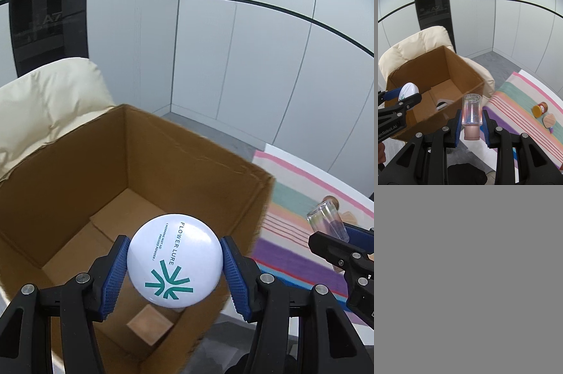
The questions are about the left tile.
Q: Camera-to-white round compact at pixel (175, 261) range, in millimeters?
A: 104 mm or so.
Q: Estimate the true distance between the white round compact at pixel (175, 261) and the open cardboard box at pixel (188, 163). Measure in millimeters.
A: Around 230 mm, point to point.
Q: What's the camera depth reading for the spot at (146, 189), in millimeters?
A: Looks like 428 mm.
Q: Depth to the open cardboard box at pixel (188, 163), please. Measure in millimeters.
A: Approximately 319 mm.
